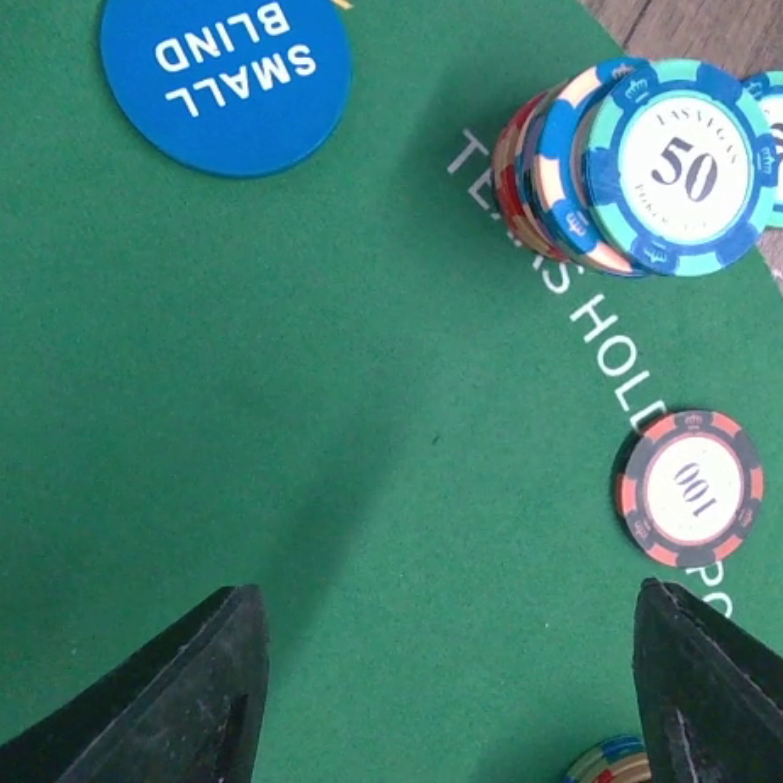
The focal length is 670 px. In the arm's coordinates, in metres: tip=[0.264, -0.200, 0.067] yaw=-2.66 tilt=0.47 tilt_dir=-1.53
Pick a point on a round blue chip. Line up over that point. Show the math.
Round blue chip: pixel (224, 61)
Going straight down, the gripper lands at: (398, 532)
Offset right in the picture ~ -0.036 m
Offset up in the picture ~ 0.101 m
Picture right, in the arm's axes = (cos(yaw), sin(yaw)) = (cos(-2.66), sin(-2.66)) = (-0.886, -0.463)
Picture up, in the arm's axes = (-sin(yaw), cos(yaw)) = (0.463, -0.886)
Move = offset right * picture right + offset up * picture up = -0.036 * (-0.886, -0.463) + 0.101 * (0.463, -0.886) = (0.079, -0.073) m
Target = tip + move = (0.264, -0.200) + (0.079, -0.073) = (0.343, -0.273) m
Length of the move = sqrt(0.079**2 + (-0.073)**2) = 0.108 m
Lined up already (within 0.02 m)? 0.108 >= 0.02, so no
